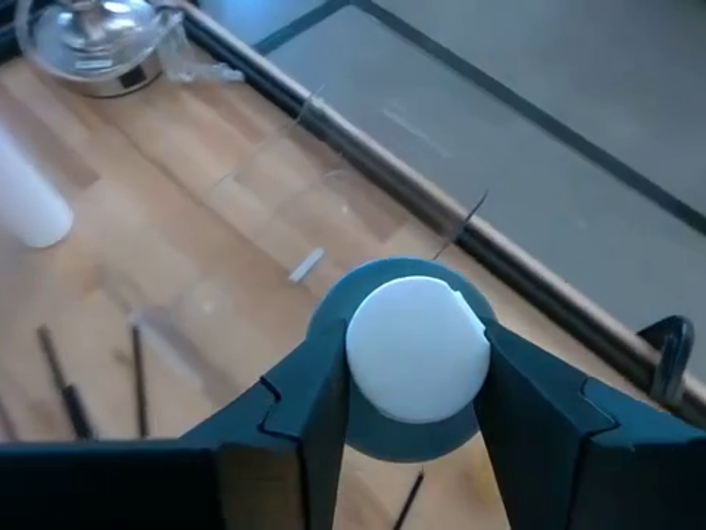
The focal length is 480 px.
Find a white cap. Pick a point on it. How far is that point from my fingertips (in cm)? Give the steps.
Where the fingertips would meet: pixel (420, 344), depth ≈ 10.9 cm
White cap: pixel (416, 343), depth ≈ 8.9 cm
Forward = object depth − fingertip depth = 8.9 − 10.9 = -2.0 cm
Right of the fingertips ≈ -0.3 cm
Down from the fingertips ≈ -0.3 cm
Total distance = √(forward² + right² + down²) = √((-2.0)² + (-0.3)² + (-0.3)²) = 2.0 cm
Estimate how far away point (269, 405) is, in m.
0.066
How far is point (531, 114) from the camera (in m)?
1.707
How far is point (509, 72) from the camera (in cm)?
179.3
